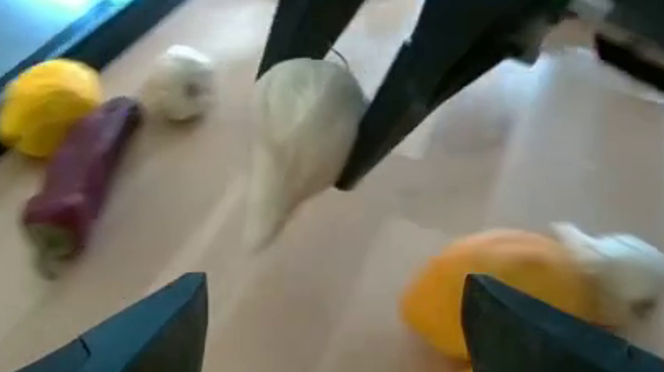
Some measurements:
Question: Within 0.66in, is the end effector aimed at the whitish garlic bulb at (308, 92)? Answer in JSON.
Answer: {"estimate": false}

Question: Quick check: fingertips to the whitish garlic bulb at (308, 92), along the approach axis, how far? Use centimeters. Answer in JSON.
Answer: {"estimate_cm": 7}

